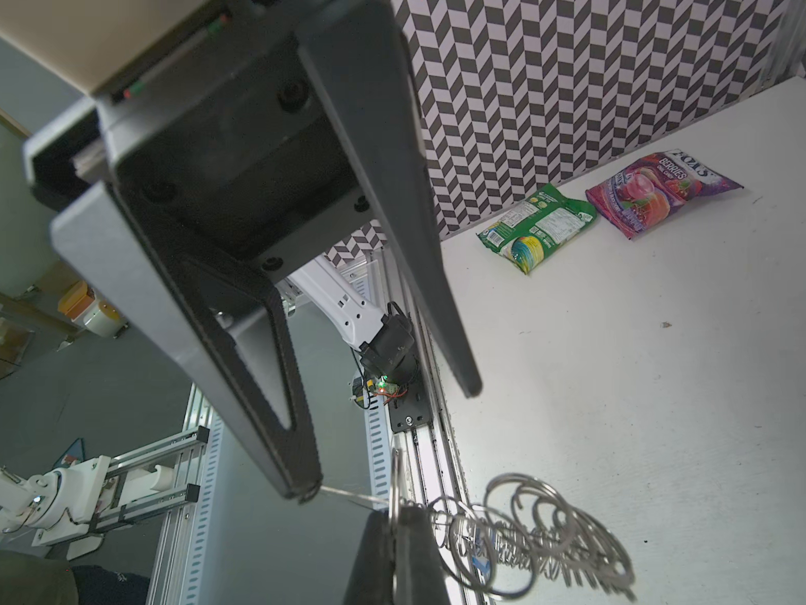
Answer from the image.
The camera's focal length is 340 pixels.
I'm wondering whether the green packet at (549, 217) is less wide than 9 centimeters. No.
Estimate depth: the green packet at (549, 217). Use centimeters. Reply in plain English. The green packet at (549, 217) appears at a camera distance of 60.8 centimeters.
